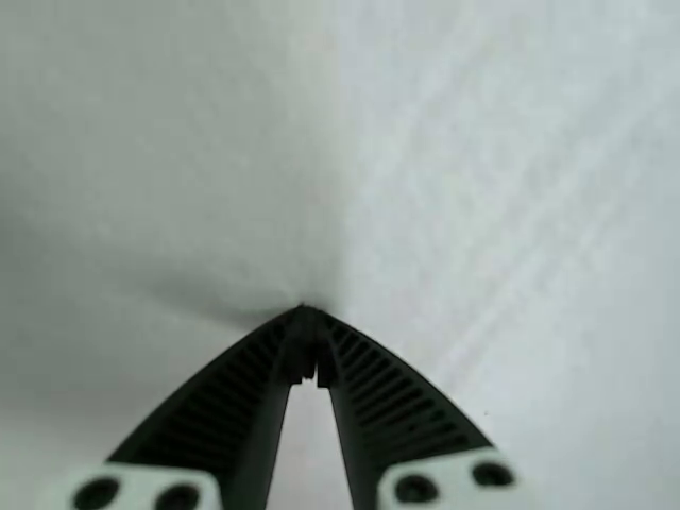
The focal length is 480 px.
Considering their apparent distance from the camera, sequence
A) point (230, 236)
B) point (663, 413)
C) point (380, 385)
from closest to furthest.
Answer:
point (380, 385) < point (230, 236) < point (663, 413)

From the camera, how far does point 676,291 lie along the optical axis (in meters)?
0.164

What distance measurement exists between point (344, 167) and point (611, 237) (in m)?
0.087

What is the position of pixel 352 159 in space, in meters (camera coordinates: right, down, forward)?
(0.003, -0.024, 0.120)

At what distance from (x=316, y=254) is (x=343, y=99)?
0.043 meters

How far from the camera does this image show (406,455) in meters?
0.082

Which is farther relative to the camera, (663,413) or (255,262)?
(663,413)

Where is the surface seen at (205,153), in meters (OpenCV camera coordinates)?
(-0.031, -0.024, 0.113)

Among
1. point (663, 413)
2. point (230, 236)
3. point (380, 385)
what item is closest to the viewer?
point (380, 385)

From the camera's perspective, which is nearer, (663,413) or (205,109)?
(205,109)

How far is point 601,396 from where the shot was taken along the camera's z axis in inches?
7.45

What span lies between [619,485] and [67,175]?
0.861 ft

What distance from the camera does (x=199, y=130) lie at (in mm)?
111

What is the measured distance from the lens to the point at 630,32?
0.114m

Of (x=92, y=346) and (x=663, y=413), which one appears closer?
(x=92, y=346)

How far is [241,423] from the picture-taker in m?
0.090

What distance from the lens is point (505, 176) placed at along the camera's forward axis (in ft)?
0.425

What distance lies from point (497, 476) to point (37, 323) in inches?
4.72

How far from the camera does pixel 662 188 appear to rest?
0.140 m

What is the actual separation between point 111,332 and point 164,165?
0.176 ft

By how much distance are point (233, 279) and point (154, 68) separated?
57 millimetres

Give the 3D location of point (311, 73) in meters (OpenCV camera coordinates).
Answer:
(-0.006, -0.040, 0.107)

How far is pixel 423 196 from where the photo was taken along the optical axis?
12.9 centimetres
